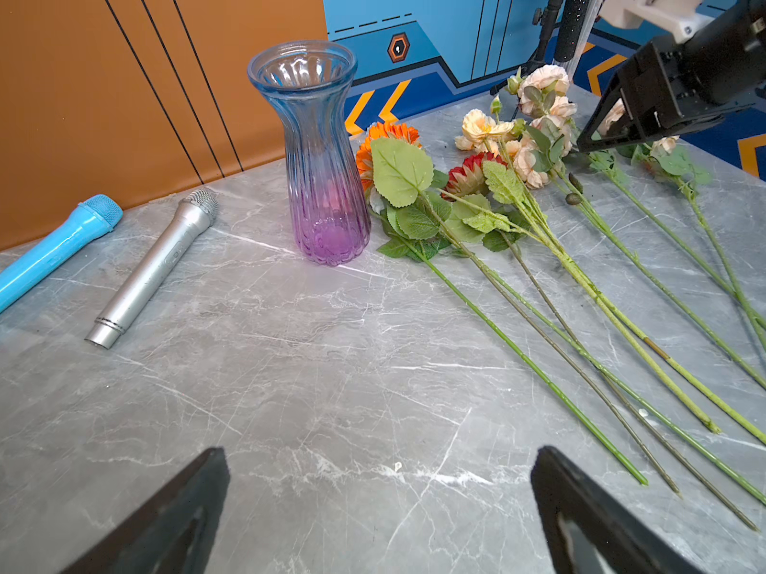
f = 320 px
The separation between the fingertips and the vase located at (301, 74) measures 14 inches.
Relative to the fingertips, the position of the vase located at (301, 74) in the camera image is higher.
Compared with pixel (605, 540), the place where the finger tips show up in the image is higher.
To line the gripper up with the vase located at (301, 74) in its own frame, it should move 3 inches to the left and 5 inches up.
